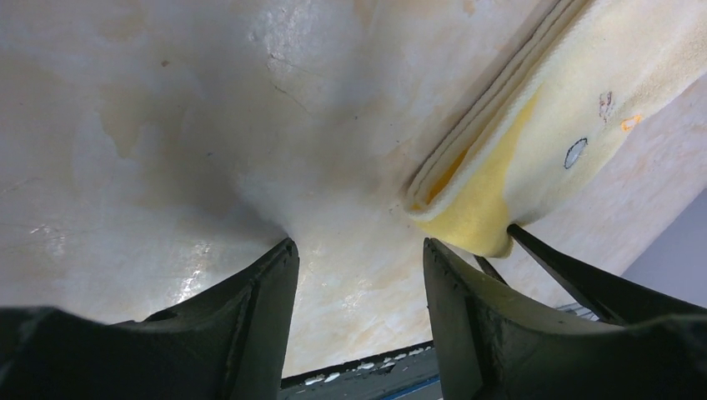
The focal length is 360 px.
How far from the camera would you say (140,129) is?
95 mm

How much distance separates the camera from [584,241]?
0.392 meters

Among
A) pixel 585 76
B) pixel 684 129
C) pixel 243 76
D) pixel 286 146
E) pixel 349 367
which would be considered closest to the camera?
pixel 243 76

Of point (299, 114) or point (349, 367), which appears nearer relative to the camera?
point (299, 114)

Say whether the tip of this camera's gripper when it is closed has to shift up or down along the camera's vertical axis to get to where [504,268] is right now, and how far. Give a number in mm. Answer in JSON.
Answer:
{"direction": "down", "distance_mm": 40}

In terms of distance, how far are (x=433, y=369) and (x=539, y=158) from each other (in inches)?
10.17

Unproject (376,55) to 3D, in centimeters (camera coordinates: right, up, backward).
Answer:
(0.6, 4.8, -11.9)

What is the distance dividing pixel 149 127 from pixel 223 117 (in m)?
0.020

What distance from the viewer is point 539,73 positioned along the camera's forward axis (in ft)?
0.502

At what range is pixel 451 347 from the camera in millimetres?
102

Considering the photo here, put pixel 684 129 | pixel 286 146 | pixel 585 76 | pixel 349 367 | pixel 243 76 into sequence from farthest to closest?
pixel 684 129
pixel 349 367
pixel 585 76
pixel 286 146
pixel 243 76

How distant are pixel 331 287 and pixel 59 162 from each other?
126mm

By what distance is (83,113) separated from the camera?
0.086m

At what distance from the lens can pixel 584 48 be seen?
0.526 ft

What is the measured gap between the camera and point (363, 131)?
0.136m

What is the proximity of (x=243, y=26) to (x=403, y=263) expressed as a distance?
15.4 centimetres

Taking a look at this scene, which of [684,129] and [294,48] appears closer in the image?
[294,48]

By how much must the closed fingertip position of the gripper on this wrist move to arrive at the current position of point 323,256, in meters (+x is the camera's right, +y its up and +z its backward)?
(-0.017, -0.007, -0.019)

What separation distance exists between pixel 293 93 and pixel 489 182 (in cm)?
11.1

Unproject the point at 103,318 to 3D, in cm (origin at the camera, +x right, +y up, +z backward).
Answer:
(-9.0, -4.2, -12.5)

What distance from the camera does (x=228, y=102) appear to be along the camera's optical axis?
103mm

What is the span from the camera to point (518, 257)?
0.307 m

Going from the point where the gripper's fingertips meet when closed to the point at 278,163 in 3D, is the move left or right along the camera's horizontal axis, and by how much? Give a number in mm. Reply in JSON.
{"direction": "left", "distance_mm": 28}

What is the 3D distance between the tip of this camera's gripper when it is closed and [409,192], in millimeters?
40

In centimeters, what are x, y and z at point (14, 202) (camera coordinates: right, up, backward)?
(-8.7, -0.1, -9.0)

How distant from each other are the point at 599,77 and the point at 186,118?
192 millimetres

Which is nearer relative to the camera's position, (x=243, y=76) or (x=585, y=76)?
(x=243, y=76)
